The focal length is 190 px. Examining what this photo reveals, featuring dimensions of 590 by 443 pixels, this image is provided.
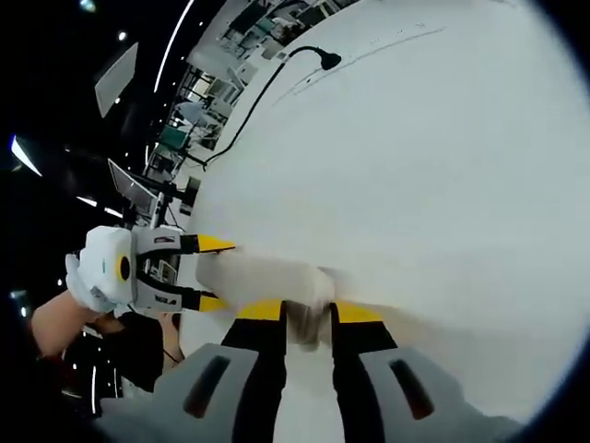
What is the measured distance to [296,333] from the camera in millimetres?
109

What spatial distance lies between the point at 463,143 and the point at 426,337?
129 millimetres

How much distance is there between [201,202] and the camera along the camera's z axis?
49.3 cm

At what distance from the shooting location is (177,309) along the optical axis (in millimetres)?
168

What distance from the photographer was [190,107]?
8.218 ft

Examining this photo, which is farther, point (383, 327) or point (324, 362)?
point (324, 362)

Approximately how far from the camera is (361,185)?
149 mm

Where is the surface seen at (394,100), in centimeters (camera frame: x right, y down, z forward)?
(8.5, -11.0, 15.0)

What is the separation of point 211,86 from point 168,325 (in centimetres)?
385.0

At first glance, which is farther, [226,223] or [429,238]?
[226,223]

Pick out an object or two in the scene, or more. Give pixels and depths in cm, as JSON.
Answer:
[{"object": "case", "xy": [263, 277], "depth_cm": 14.7}]

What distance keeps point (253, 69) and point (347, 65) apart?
3.350 metres

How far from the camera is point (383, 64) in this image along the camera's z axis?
175 mm

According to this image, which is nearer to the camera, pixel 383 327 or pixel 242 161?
pixel 383 327

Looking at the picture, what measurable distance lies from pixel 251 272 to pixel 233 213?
0.163m

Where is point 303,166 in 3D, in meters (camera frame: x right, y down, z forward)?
(-0.002, -0.053, 0.211)

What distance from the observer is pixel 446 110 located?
0.109 m

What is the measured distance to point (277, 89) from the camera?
0.390 metres
